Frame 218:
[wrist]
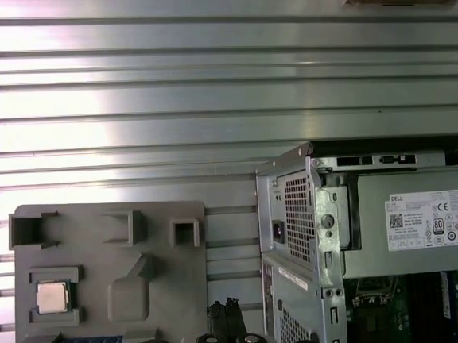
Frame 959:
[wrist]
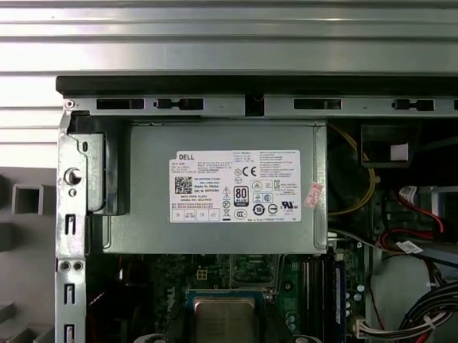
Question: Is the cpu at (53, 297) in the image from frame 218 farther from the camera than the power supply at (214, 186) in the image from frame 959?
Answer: yes

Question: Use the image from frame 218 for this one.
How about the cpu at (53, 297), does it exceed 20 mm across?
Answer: yes

